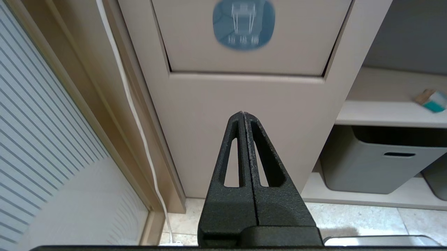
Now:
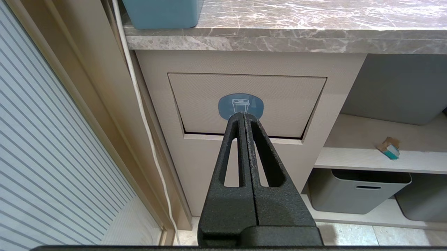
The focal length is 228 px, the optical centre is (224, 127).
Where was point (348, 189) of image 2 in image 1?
[373, 158]
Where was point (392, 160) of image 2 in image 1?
[435, 113]
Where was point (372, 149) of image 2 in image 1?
[408, 102]
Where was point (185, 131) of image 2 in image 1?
[170, 69]
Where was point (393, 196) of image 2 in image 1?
[422, 172]
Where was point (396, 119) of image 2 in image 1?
[435, 69]
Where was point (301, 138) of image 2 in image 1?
[322, 75]
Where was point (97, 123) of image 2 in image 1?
[31, 21]
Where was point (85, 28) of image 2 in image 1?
out of view
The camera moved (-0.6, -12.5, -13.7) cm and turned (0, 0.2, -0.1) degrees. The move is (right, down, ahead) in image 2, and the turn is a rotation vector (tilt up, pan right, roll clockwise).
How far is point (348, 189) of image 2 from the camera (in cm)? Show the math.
In image 1: (373, 158)
Lens distortion: small
With the camera's turn undone = (373, 158) rotated by (0, -0.2, 0.1) degrees = (372, 158)
Parallax in y = 158 − 189 = -31 px
Pixels from centre = 158 − 127 = 31 px
Depth = (focal length × move down − pixels from centre × move ahead) / parallax = (228 × (-12.5) − 31 × (-13.7)) / (-31) = (-2850 − (-424.7)) / (-31) = -2425.3 / (-31) = 78.2 cm
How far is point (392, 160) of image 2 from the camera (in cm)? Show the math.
In image 1: (435, 113)
Lens distortion: small
With the camera's turn undone = (435, 113) rotated by (0, -0.2, 0.1) degrees = (434, 113)
Parallax in y = 113 − 160 = -47 px
Pixels from centre = 113 − 127 = -14 px
Depth = (focal length × move down − pixels from centre × move ahead) / parallax = (228 × (-12.5) − (-14) × (-13.7)) / (-47) = (-2850 − 191.8) / (-47) = -3041.8 / (-47) = 64.7 cm
